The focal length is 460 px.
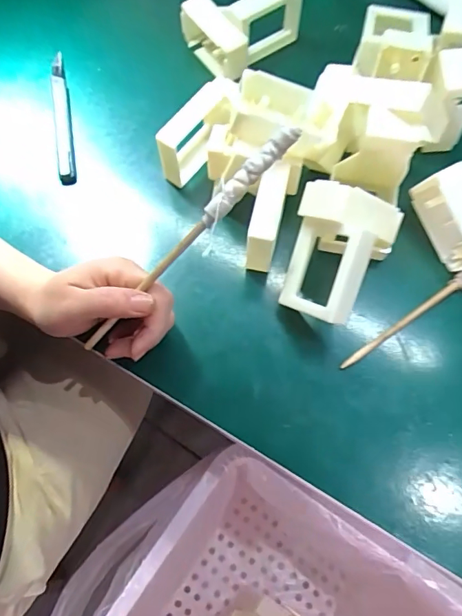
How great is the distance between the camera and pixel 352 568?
68.6 cm

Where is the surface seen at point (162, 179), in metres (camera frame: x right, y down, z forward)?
(-0.063, -0.117, 0.424)

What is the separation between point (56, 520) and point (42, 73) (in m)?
0.441

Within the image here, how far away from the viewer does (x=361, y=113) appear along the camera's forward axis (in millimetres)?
382

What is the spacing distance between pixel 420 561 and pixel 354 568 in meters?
0.285

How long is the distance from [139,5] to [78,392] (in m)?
0.465

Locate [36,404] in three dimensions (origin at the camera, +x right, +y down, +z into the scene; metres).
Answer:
(-0.199, 0.099, 0.468)

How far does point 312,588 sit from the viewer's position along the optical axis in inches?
27.17

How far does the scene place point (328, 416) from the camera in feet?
1.166

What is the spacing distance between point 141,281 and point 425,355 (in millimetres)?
229

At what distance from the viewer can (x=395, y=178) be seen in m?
0.387

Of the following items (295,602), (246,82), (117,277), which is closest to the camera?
(117,277)

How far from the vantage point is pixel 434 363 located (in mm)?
368

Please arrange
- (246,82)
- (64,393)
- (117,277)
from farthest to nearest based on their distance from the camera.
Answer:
(64,393) → (246,82) → (117,277)

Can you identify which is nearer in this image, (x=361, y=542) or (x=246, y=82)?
(x=246, y=82)

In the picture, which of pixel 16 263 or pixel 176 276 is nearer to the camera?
pixel 16 263

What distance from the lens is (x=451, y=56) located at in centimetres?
38.2

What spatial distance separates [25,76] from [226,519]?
654 millimetres

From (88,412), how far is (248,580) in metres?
0.410

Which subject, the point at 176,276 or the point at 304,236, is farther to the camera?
the point at 176,276

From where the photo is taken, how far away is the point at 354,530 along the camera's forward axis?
1.482ft

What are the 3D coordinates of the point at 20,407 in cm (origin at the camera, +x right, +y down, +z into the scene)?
(-21.3, 10.1, 46.3)

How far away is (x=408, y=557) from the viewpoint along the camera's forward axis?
43.9 centimetres
